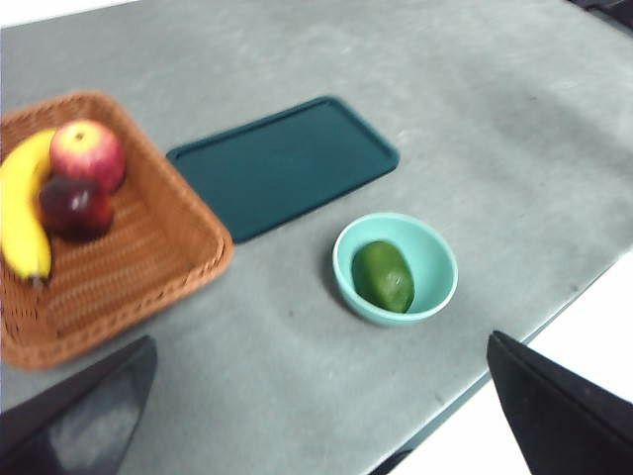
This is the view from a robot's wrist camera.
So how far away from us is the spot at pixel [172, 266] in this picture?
About 45.1 cm.
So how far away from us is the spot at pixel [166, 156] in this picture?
About 54.3 cm.
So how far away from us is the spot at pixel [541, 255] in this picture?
About 53.2 cm.
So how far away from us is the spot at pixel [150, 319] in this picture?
About 42.5 cm.
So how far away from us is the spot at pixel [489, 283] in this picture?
About 50.1 cm.
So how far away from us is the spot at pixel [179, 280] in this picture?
About 38.3 cm.
